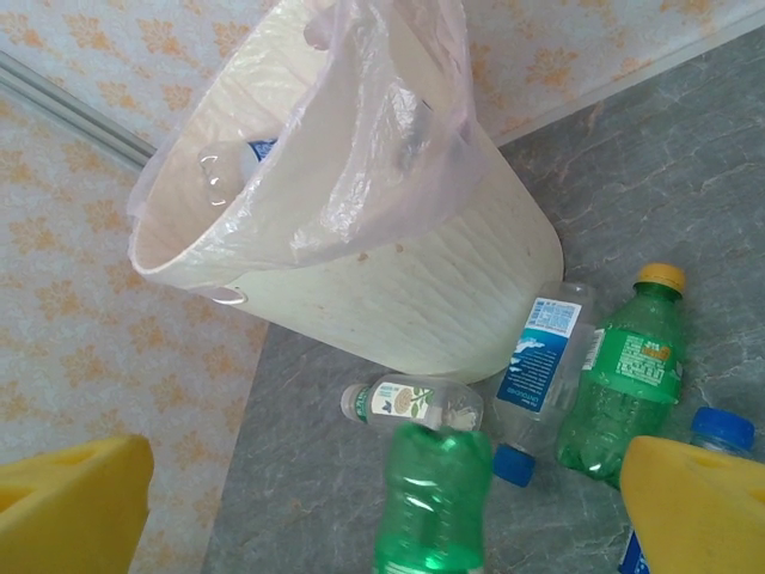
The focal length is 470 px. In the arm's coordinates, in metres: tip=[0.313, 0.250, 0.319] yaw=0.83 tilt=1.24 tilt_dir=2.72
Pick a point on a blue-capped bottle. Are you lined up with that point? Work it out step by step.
Blue-capped bottle: at (721, 431)
Going straight down, the gripper lands: below the picture
Offset right in the picture ≈ 0.024 m
Offset up in the picture ≈ 0.070 m
Picture right, in the arm's axes = (cos(yaw), sin(yaw)) = (cos(0.83), sin(0.83)) = (0.675, 0.738)
Picture up, in the arm's axes = (-sin(yaw), cos(yaw)) = (-0.738, 0.675)
Move = offset right × picture right + offset up × picture up = 0.024 × (0.675, 0.738) + 0.070 × (-0.738, 0.675) = (-0.035, 0.065) m
New position = tip + move = (0.313, 0.250) + (-0.035, 0.065) = (0.278, 0.315) m
Length of the move = √((-0.035)² + 0.065²) = 0.074 m
Lined up (within 0.02 m)? 0.074 ≥ 0.02, so no
